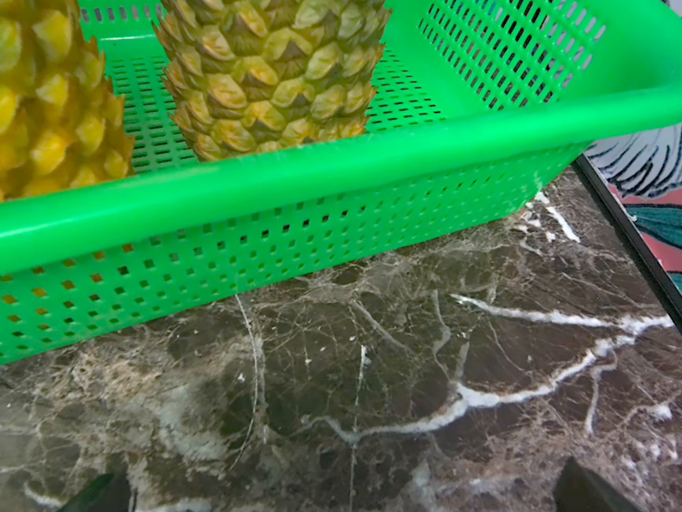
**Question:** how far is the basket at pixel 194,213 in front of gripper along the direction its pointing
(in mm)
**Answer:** 25 mm

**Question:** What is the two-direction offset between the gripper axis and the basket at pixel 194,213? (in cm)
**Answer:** 3.2 cm left / 5.2 cm up

